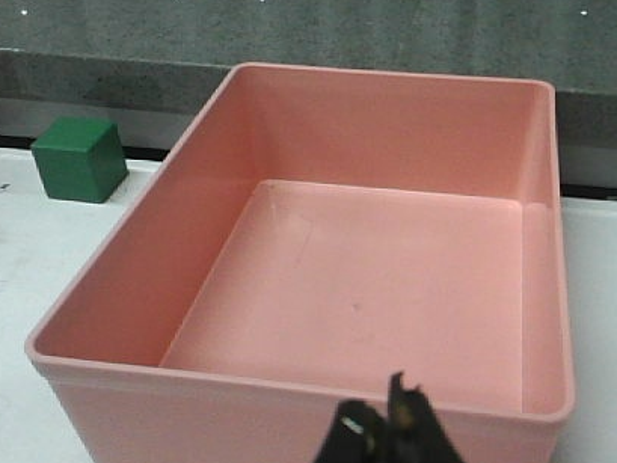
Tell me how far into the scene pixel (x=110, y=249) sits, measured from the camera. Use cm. 40.1 centimeters
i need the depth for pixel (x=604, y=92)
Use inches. 20.9 inches
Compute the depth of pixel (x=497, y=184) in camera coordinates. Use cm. 57.9 centimeters
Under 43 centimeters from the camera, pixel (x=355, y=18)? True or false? false
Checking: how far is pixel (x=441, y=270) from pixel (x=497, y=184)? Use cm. 10.4 centimeters
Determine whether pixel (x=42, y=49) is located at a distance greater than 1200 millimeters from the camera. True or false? false
